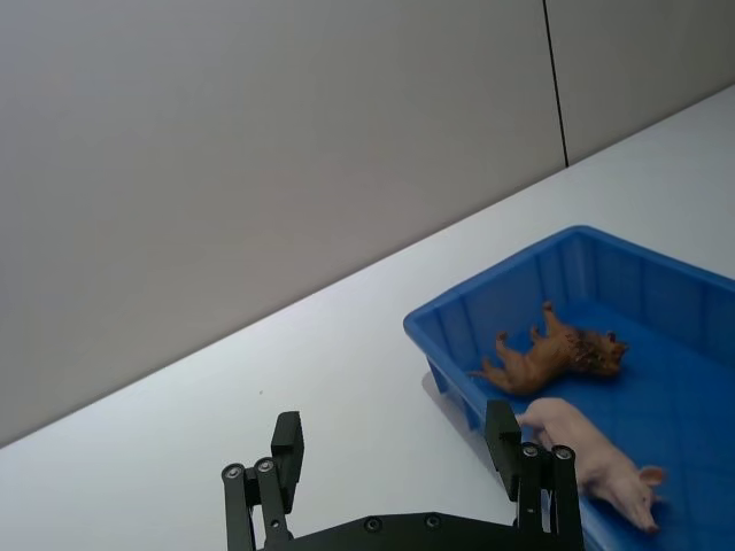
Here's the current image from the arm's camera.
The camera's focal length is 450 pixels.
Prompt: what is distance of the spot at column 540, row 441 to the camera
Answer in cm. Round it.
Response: 29 cm

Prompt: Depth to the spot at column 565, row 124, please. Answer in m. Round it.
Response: 0.62 m

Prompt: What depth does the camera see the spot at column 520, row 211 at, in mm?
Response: 572 mm

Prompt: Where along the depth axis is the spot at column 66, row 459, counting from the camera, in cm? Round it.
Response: 44 cm

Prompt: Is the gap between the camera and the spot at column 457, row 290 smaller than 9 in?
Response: no

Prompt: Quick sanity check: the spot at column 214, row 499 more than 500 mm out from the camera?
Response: no

